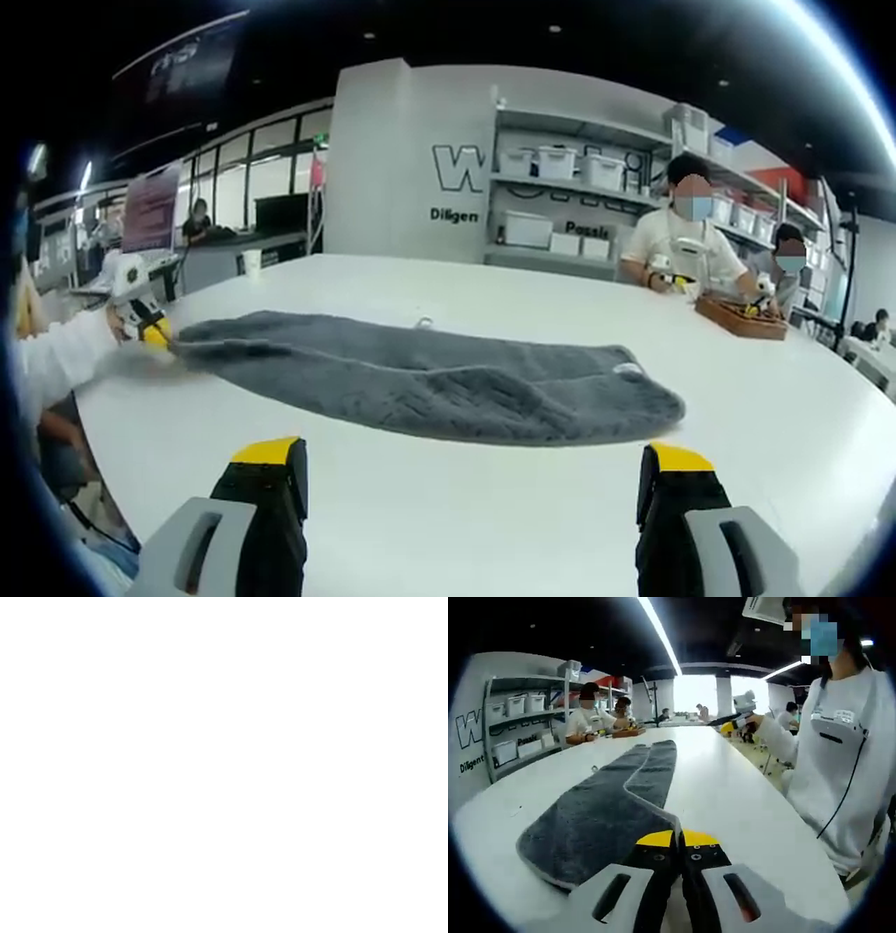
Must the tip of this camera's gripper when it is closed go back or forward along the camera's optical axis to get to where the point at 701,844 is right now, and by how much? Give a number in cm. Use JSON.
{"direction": "back", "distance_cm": 3.8}

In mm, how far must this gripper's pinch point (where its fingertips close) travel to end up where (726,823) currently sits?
113

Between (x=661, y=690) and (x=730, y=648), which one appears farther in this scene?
(x=661, y=690)

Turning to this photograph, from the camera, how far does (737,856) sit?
138 millimetres

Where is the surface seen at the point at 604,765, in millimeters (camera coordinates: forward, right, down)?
(493, -255, 3)

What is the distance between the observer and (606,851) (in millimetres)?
144

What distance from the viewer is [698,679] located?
5443 millimetres

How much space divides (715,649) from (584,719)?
14.317 feet

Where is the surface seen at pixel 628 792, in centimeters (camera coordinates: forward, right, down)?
(28.8, -9.4, 5.5)

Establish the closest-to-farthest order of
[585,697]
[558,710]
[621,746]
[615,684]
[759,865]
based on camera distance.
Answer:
1. [759,865]
2. [621,746]
3. [585,697]
4. [558,710]
5. [615,684]

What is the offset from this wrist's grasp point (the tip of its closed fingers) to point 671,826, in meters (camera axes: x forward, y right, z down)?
(0.055, -0.003, 0.030)

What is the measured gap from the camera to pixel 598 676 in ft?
11.510

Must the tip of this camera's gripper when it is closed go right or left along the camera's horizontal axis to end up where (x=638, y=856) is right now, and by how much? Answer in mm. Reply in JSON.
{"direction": "left", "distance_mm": 19}

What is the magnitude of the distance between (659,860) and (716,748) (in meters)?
0.634

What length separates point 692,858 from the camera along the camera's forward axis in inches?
2.83

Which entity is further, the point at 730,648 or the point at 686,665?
the point at 686,665

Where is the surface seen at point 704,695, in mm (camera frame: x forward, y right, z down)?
(5574, 1180, -2853)

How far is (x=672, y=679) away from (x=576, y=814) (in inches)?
261.64

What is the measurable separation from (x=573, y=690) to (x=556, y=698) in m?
0.451

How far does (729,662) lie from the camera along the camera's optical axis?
4345mm

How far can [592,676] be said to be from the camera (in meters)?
3.255

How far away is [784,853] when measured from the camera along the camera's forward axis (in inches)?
4.74

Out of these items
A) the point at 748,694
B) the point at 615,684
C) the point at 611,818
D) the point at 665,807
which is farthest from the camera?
the point at 615,684

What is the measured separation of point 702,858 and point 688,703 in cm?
628.6

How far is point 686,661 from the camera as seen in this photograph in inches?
175.27

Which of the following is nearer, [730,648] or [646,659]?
[730,648]

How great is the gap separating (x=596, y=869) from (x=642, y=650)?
455.3 cm
